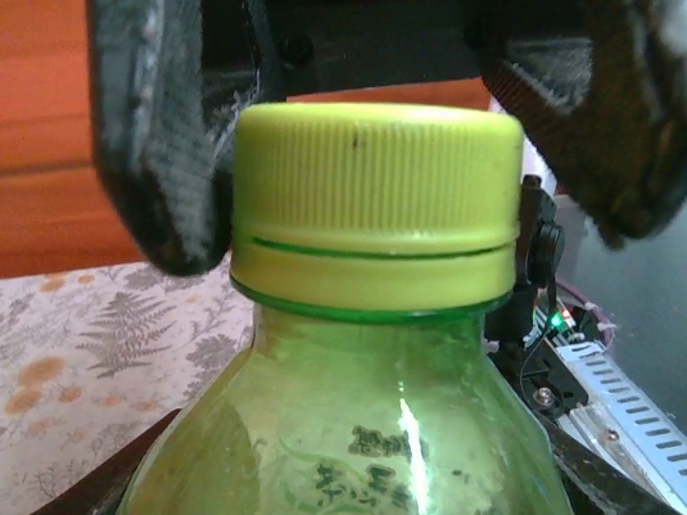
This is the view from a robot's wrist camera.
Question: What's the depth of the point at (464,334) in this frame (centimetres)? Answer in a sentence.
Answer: The camera is 7 centimeters from the point at (464,334).

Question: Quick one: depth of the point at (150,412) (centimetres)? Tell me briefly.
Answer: Around 41 centimeters.

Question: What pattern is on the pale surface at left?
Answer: It has a printed pattern of grey fern-like leaves and orange-tan blotches.

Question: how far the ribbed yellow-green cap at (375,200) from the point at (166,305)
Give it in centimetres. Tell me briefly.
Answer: Looks like 54 centimeters.

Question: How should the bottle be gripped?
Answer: Gently but firmly, keeping it upright

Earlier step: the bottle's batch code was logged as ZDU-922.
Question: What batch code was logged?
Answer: ZDU-922

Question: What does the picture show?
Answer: A close-up of a green bottle with a capped top between dark gripper fingers, with a leaf-patterned surface, an orange backdrop and some robot hardware behind it.

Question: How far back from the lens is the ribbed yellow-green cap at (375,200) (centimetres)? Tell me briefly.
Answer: Somewhere near 6 centimeters.

